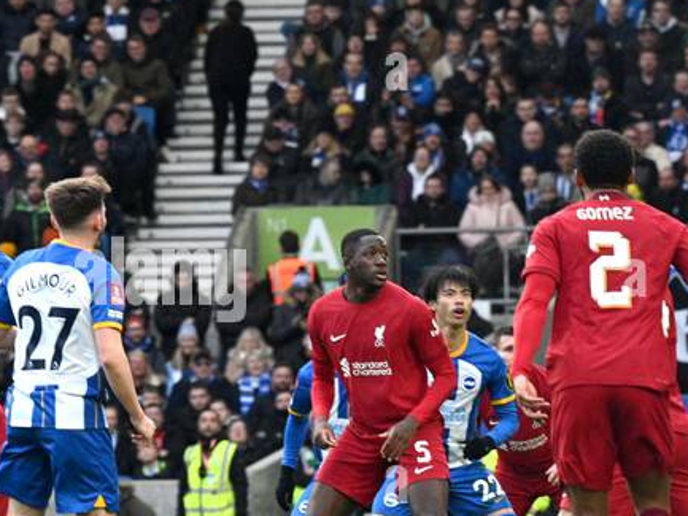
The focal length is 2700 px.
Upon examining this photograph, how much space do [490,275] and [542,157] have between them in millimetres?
1584

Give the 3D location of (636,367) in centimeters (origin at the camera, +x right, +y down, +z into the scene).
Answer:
(125, 47, 1164)

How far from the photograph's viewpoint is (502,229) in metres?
27.6

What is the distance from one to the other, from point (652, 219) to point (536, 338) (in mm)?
772

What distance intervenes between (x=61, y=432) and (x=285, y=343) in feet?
49.2

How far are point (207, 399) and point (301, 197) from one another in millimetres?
3995

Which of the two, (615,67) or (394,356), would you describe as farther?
(615,67)

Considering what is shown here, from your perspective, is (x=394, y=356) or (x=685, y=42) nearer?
(x=394, y=356)

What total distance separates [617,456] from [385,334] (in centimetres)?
348

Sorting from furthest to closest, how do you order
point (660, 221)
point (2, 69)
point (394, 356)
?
point (2, 69) > point (394, 356) > point (660, 221)

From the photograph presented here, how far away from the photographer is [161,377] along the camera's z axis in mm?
27926

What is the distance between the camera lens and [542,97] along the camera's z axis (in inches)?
1151

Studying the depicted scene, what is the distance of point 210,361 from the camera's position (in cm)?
2739

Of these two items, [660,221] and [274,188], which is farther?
[274,188]

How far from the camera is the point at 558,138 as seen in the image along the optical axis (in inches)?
1131

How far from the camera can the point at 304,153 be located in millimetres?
29974

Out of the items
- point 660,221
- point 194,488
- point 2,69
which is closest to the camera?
point 660,221

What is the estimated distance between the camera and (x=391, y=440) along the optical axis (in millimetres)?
14439

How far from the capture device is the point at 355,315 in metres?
15.2

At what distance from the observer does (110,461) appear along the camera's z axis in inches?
503

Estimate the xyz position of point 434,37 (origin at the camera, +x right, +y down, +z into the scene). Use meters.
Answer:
(1.01, -2.48, 30.67)

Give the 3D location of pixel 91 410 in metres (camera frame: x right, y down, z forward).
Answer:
(-1.21, 0.73, 12.87)

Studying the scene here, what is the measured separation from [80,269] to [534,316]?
7.68 ft
